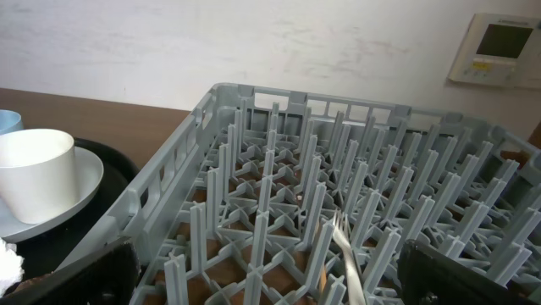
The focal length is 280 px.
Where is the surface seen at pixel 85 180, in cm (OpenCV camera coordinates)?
(-23.6, 3.5, 34.5)

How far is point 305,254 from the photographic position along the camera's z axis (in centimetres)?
29.3

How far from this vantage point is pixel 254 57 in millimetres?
561

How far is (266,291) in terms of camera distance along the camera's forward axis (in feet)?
0.80

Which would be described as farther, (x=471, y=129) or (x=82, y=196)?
(x=471, y=129)

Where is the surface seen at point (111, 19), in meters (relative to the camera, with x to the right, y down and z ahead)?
(-0.317, -0.266, 0.538)

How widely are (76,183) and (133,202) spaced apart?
0.459ft

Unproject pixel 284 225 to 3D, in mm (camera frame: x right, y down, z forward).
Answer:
(17, 85, 321)

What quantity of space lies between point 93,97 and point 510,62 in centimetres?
87.8

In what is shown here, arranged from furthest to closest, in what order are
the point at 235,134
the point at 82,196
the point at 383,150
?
the point at 383,150 → the point at 235,134 → the point at 82,196

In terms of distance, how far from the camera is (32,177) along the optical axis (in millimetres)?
246

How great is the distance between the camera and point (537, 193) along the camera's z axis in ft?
1.19

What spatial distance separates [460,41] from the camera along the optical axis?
0.53 metres

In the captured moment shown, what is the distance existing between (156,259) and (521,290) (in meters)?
0.38

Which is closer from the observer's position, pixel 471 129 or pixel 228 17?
pixel 471 129

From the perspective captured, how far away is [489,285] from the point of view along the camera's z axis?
64 millimetres

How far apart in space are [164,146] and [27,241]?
6.51 inches

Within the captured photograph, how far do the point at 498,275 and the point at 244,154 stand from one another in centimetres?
33.7

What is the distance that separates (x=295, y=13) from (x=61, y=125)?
19.06 inches

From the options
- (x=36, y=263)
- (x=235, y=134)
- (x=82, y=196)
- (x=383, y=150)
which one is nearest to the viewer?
(x=36, y=263)

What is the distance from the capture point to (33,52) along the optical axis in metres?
0.58

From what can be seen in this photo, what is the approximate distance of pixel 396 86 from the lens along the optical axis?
57.5 cm

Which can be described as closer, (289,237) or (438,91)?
(289,237)
